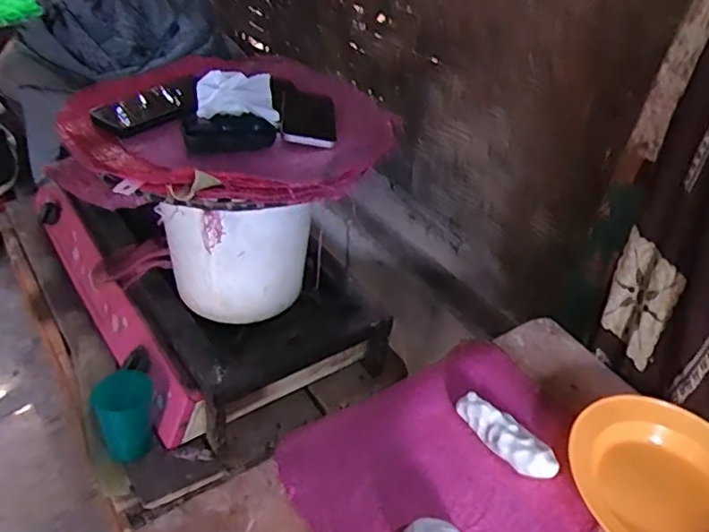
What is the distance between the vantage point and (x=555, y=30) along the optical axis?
89.6 cm

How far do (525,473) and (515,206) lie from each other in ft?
1.868

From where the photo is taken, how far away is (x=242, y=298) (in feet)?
2.790

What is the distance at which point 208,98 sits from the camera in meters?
0.780

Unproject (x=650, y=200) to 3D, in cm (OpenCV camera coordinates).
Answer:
(34.3, -7.6, 68.8)

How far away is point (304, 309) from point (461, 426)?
12.42 inches

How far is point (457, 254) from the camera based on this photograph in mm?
1097

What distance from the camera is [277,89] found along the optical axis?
32.10 inches

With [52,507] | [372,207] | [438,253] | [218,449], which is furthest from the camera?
[52,507]

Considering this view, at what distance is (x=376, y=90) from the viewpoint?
1.300 m

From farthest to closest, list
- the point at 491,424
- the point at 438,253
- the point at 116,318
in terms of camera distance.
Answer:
the point at 438,253
the point at 116,318
the point at 491,424

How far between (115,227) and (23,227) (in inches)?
10.43

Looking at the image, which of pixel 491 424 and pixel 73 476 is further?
pixel 73 476

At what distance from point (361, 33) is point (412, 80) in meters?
0.175

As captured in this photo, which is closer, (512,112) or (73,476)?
(512,112)

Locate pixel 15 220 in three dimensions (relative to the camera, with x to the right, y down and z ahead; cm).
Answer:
(-71.4, -9.5, 125.0)

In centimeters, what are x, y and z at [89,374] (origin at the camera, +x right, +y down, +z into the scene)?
(-43.3, 17.7, 96.8)

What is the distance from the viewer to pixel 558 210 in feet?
3.299

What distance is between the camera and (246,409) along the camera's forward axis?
0.900 meters

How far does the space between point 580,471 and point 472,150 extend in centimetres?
63.5

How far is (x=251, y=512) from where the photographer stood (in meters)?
0.576

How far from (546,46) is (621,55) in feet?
0.431

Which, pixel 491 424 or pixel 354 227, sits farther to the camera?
pixel 354 227
